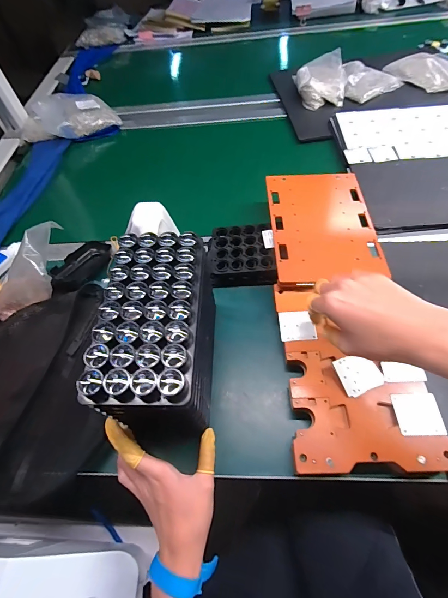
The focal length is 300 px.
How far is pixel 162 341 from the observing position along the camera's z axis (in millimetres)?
280

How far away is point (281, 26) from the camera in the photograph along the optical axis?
1093 millimetres

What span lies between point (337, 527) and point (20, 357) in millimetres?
513

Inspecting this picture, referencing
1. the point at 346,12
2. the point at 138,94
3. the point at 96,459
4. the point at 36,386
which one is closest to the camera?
the point at 96,459

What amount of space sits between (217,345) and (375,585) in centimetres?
37.1

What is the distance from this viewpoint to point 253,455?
374 mm

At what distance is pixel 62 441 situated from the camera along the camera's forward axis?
37.7 centimetres

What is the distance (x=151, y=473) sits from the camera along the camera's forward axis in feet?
1.087

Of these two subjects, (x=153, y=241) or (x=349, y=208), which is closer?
(x=153, y=241)

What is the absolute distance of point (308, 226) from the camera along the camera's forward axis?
48.7 centimetres

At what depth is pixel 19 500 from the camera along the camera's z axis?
366 millimetres

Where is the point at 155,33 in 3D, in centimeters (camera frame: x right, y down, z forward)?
(-24.8, -96.2, 110.1)

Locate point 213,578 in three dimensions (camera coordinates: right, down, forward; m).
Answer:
(-0.016, 0.412, 0.448)

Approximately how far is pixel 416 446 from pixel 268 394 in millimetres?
175

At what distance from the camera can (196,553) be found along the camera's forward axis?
1.061 feet

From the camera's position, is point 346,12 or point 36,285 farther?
point 346,12

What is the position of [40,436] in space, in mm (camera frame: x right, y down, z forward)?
(-236, 177, 389)

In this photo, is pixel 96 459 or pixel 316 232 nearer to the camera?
pixel 96 459

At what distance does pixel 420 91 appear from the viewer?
72.7 centimetres

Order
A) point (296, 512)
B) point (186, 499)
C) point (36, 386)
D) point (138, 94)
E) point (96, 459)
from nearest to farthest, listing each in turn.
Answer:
point (186, 499)
point (96, 459)
point (36, 386)
point (296, 512)
point (138, 94)

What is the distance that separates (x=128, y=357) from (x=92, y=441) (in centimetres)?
16.7

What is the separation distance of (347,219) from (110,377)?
16.61 inches

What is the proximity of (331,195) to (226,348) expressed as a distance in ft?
1.034
